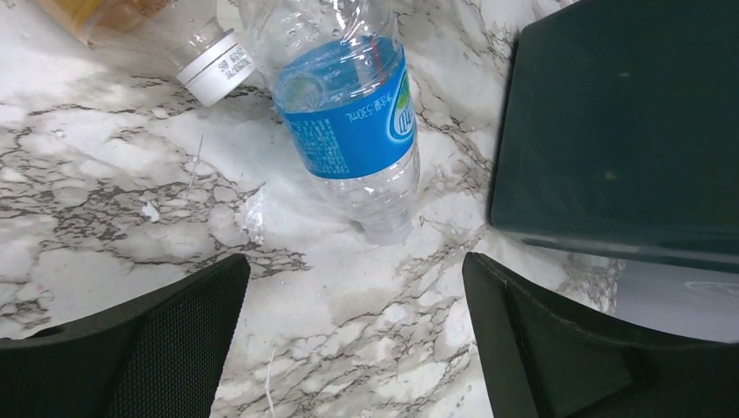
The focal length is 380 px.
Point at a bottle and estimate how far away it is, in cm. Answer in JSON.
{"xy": [327, 48], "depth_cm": 14.3}
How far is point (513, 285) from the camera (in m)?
0.105
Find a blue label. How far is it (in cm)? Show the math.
Position in the image: (352, 138)
Endpoints: (333, 42), (357, 177)
Span in the image = sqrt((357 - 333)^2 + (177 - 42)^2) = 137 px
Real span: about 5.8 cm
Distance = focal length * real span / span in the image = 380 * 5.8 / 137 = 16.1 cm
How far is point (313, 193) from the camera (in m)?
0.232
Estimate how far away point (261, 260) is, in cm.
21.1
